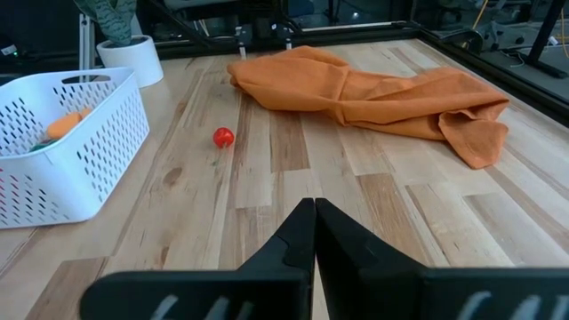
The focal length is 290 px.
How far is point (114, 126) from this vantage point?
31.5 centimetres

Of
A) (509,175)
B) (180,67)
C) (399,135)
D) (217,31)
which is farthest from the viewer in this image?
(217,31)

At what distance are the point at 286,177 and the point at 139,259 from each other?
6.09 inches

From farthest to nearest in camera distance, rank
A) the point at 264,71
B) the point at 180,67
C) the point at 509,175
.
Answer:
the point at 180,67
the point at 264,71
the point at 509,175

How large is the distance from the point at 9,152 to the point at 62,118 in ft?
0.27

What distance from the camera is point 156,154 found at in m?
0.35

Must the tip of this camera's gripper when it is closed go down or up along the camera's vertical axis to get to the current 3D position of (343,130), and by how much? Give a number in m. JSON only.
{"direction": "up", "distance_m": 0.058}

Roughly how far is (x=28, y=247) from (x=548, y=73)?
14.423 ft

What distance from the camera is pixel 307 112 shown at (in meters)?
0.41

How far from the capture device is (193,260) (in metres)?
0.24

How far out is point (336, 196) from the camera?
0.28 metres

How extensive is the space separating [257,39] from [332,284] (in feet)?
2.28

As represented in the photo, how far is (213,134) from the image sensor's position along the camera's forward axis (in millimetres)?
362

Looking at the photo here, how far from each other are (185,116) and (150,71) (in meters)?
0.20

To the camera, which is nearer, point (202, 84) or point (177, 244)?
point (177, 244)

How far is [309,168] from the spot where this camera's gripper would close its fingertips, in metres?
0.21

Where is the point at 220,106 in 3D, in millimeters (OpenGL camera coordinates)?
(-103, 83, -442)

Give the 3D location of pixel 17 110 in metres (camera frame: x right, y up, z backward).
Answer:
(-0.280, 0.052, -0.295)

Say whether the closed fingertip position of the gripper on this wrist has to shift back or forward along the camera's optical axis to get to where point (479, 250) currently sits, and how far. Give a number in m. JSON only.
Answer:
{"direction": "forward", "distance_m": 0.121}

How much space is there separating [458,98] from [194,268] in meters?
0.36

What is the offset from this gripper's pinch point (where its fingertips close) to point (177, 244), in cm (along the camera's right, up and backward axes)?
(-10.7, -5.3, -14.0)

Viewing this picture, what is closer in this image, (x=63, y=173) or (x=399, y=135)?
(x=63, y=173)

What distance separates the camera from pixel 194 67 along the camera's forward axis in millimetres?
614

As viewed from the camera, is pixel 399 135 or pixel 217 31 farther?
pixel 217 31

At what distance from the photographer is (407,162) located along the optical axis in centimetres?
31.6

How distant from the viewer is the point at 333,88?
0.44 m

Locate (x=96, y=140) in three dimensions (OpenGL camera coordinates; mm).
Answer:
(-188, 20, -280)
